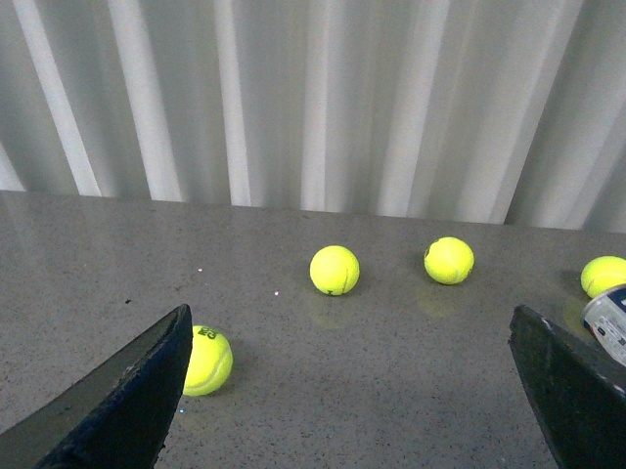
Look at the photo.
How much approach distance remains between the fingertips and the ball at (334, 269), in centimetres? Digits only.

34.1

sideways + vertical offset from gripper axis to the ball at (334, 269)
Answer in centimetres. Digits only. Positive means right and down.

(1.9, 21.6)

